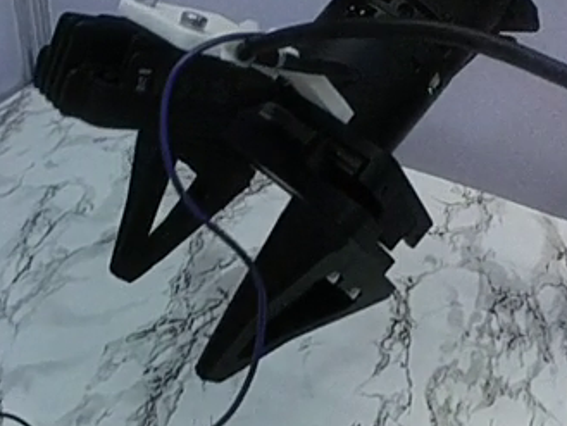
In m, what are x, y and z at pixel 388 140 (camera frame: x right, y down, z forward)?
(0.039, -0.027, 0.215)

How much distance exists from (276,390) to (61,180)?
288 millimetres

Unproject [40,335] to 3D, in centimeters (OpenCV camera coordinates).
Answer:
(-16.1, 7.9, 35.6)

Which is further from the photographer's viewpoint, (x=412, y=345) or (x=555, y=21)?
(x=555, y=21)

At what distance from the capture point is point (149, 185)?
0.229 m

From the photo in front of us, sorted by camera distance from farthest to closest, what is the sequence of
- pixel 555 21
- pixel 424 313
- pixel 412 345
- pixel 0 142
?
pixel 0 142, pixel 555 21, pixel 424 313, pixel 412 345

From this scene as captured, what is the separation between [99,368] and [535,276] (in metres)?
0.346

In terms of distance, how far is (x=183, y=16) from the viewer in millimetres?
149

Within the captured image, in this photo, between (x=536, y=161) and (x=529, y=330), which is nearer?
(x=529, y=330)

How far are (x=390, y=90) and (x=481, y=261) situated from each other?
294mm

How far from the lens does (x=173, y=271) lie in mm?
416

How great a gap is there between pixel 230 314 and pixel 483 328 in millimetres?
263

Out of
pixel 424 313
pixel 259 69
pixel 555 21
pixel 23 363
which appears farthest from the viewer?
pixel 555 21

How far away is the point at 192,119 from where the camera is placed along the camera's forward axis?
15.7 centimetres

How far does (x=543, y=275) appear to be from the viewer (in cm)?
45.5

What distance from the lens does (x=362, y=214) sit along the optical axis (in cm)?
18.2

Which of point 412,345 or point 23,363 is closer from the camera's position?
point 23,363

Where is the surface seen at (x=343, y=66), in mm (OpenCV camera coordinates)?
(21, -49, 192)

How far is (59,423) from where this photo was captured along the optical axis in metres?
0.305

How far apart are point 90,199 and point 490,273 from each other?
1.107 ft

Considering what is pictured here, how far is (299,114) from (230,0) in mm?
445

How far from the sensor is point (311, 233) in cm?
18.4

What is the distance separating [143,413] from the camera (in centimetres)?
31.8
